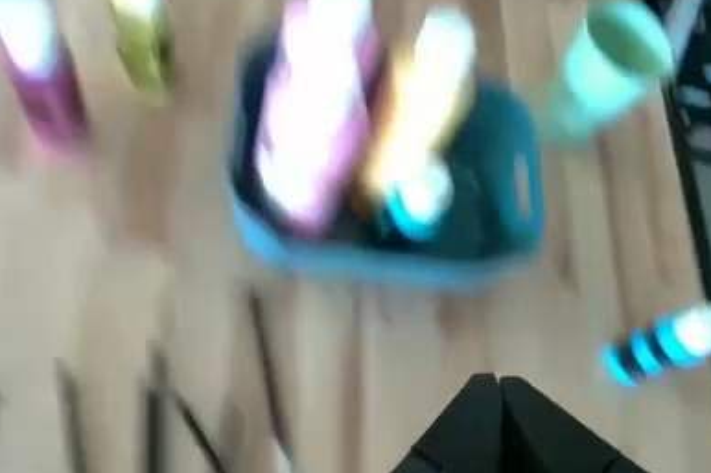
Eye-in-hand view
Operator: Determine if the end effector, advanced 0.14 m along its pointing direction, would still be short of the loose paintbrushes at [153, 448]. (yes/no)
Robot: Yes
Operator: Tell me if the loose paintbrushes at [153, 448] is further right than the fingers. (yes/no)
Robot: No
